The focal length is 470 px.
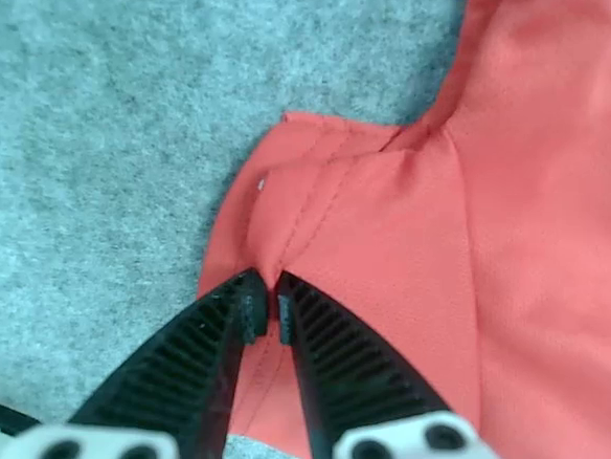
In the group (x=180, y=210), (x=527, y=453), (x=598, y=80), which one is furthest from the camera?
(x=527, y=453)

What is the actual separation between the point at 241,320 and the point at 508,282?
7.7cm

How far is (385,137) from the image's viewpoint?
0.404 feet

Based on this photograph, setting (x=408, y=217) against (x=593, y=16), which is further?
(x=408, y=217)

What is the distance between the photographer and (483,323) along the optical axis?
0.473 feet

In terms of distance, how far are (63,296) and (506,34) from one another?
146 mm

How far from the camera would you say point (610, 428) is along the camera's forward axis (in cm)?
15.4

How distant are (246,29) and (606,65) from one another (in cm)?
8.4

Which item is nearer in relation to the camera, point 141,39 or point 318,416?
point 318,416

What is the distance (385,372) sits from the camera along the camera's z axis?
0.094 m

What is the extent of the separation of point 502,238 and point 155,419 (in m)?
0.099

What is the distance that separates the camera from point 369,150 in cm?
12.4

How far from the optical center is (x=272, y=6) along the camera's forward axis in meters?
0.110

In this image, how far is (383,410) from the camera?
0.086 metres

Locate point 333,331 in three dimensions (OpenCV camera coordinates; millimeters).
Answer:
(6, 23, 108)

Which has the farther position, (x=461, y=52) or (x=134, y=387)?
(x=461, y=52)

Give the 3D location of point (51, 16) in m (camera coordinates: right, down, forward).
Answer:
(-0.059, -0.050, 0.110)

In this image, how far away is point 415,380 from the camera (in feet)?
0.301

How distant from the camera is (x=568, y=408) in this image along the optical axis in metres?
0.152

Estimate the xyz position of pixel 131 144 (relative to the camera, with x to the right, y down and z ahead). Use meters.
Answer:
(-0.046, -0.023, 0.126)

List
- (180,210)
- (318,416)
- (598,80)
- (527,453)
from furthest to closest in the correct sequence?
1. (527,453)
2. (180,210)
3. (598,80)
4. (318,416)

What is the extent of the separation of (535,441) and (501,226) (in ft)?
0.257

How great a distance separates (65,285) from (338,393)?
10.1 cm
